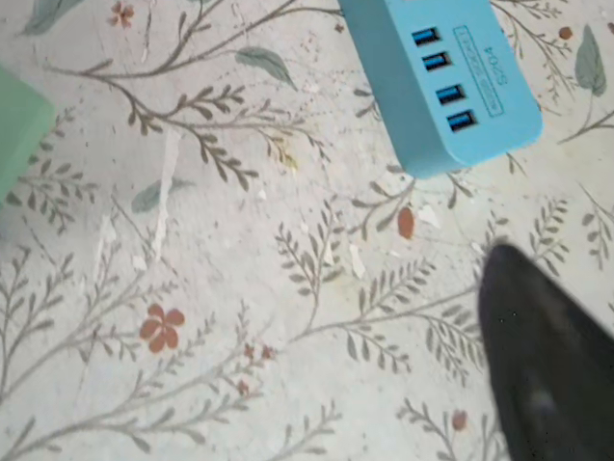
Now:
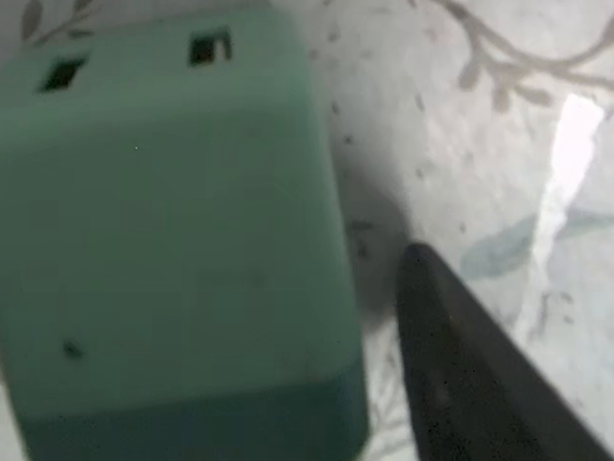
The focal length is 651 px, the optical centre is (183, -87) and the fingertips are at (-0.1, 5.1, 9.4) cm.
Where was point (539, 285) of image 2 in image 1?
[164, 215]
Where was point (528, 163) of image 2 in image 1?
[156, 157]
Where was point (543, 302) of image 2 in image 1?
[166, 224]
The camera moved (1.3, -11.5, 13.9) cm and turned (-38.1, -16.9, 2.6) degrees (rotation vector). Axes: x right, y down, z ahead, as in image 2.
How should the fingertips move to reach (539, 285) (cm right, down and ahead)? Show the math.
In image 1: (164, 215)
Lens distortion: small
Without the rotation = (164, 215) rotated by (38.1, 16.9, -2.6) degrees = (366, -245)
Shift in y = -245 − 285 = -530 px
Pixels from centre = -245 − (-87) = -158 px
Depth = (focal length × move down − pixels from centre × move ahead) ÷ shift = (651 × (-11.5) − (-158) × 13.9) ÷ (-530) = (-7486.5 − (-2196.2)) ÷ (-530) = -5290.3 ÷ (-530) = 10.0 cm
Right of the camera ≈ 5.5 cm
Down from the camera ≈ 5.3 cm
From the fingertips = (right, down, depth) − fingertips = (5.5, 5.3, 10.0) − (-0.1, 5.1, 9.4) = (5.6, 0.2, 0.6) cm
Between the fingers? no
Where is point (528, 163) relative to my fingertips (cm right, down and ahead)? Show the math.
In image 1: (156, 157)
Lens distortion: small
Without the rotation = (156, 157) rotated by (38.1, 16.9, -2.6) degrees = (359, -299)
Shift in y = -299 − 163 = -462 px
Pixels from centre = -299 − (-87) = -212 px
Depth = (focal length × move down − pixels from centre × move ahead) ÷ shift = (651 × (-11.5) − (-212) × 13.9) ÷ (-462) = (-7486.5 − (-2946.8)) ÷ (-462) = -4539.7 ÷ (-462) = 9.8 cm
Right of the camera ≈ 5.2 cm
Down from the camera ≈ 3.5 cm
From the fingertips = (right, down, depth) − fingertips = (5.2, 3.5, 9.8) − (-0.1, 5.1, 9.4) = (5.3, -1.6, 0.4) cm
Between the fingers? no
